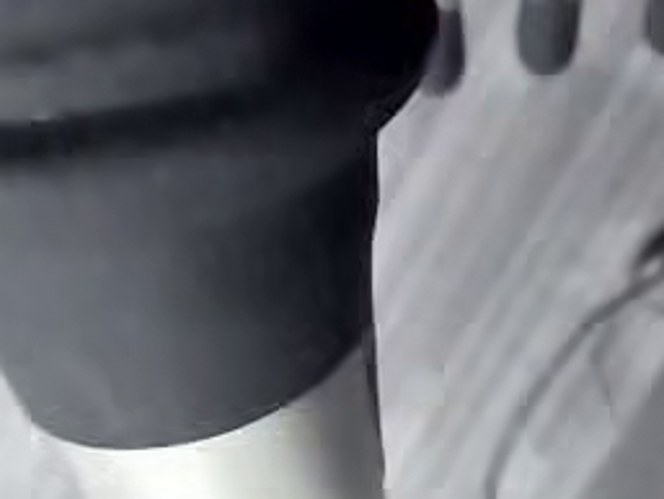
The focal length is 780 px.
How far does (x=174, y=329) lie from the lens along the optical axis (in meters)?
0.071

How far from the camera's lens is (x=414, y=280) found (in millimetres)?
647

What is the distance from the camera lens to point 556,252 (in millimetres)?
584

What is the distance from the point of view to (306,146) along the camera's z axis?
63 mm

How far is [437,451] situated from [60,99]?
2.060ft

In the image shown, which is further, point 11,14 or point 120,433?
point 120,433

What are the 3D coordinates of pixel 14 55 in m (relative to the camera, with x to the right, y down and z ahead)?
(-0.021, -0.013, 0.057)

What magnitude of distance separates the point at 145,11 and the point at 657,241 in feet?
1.811

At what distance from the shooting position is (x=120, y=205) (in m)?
0.062

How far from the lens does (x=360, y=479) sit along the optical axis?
0.295ft

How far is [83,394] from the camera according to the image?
0.076 m

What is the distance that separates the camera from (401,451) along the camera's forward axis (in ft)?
2.199

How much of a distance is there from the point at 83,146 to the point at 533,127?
556mm

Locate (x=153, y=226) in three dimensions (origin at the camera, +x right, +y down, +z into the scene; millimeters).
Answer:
(-13, -2, 64)

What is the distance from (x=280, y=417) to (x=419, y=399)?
59.2 centimetres

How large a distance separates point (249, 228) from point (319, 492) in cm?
3.4

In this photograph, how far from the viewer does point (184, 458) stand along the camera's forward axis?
7.9 cm

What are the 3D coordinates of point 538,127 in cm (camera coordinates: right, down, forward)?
(16.0, -9.3, 58.1)

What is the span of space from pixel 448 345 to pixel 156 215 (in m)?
0.591
